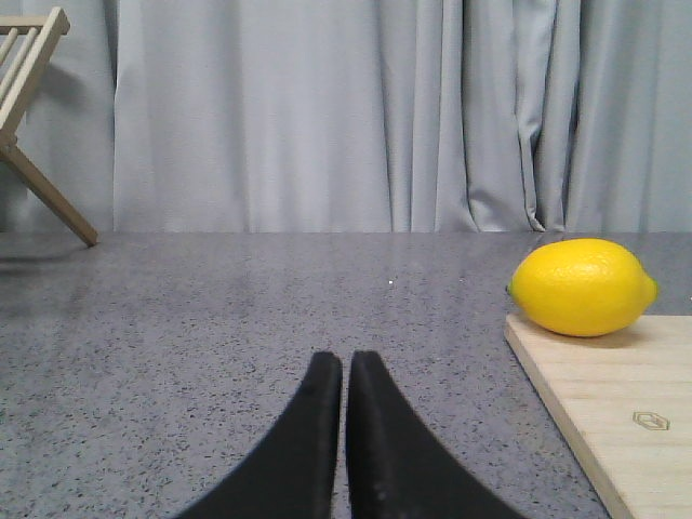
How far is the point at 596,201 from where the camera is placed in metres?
0.716

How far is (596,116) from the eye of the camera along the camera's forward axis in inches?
26.42

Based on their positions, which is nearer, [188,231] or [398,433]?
[398,433]

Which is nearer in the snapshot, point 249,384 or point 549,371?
point 549,371

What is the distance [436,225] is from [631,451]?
478 mm

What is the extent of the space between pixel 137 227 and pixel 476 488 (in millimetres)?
707

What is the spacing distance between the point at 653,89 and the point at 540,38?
18.6 centimetres

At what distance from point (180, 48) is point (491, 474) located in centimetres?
58.1

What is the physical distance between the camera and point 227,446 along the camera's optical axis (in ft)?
0.934

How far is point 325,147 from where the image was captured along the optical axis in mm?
690

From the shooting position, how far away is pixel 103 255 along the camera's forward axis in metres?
0.611

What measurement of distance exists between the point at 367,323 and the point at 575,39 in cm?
45.0

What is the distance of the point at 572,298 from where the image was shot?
0.340 meters

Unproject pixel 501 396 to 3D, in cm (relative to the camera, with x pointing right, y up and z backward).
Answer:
(9.5, -9.8, -32.9)

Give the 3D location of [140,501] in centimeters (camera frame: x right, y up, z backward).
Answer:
(-9.5, -12.1, -24.7)

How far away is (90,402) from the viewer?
32.5 centimetres

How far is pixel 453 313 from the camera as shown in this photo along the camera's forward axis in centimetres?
45.4

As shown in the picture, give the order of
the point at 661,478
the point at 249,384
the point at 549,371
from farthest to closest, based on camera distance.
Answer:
1. the point at 249,384
2. the point at 549,371
3. the point at 661,478

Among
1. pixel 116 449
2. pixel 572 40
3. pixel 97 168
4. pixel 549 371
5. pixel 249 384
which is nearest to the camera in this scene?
pixel 116 449

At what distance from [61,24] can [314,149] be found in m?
0.313

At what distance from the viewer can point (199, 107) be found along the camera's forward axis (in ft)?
2.195

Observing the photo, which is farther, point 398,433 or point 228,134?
point 228,134

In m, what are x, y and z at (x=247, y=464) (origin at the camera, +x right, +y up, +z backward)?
(-0.013, -0.029, -0.068)
